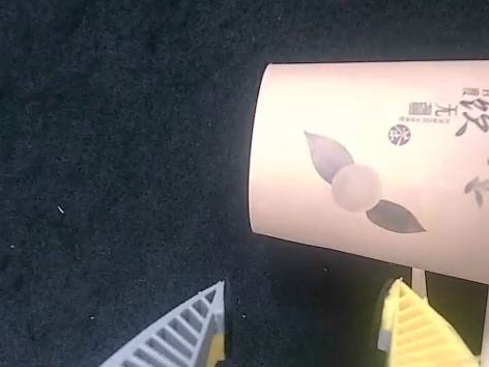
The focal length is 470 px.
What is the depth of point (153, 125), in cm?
18.0
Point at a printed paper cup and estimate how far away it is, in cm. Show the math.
Pixel: (424, 184)
Opposite edges: (427, 62), (438, 272)
Apparent span = sqrt((438 - 427)^2 + (272 - 62)^2) = 210 px
Actual span ≈ 5.7 cm
Depth = focal length * actual span / apparent span = 470 * 5.7 / 210 = 12.8 cm
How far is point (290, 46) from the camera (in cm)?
18.4
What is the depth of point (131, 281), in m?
0.18
